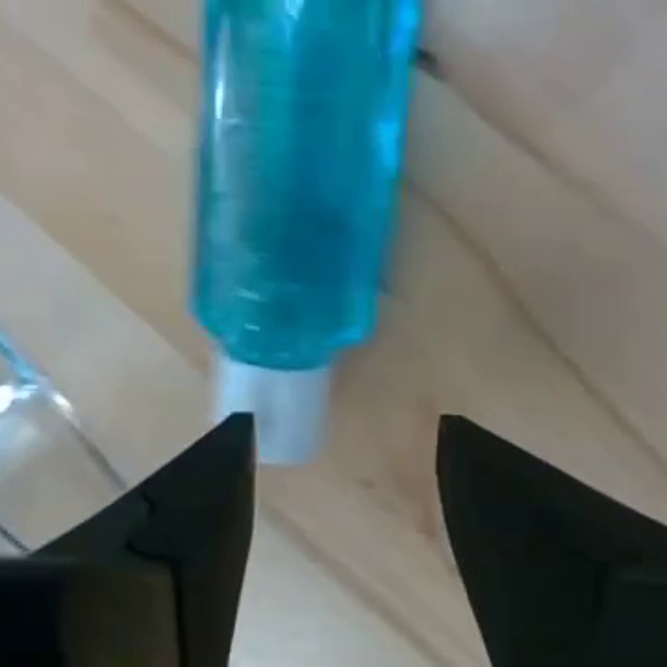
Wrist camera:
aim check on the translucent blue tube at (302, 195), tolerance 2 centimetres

Nope

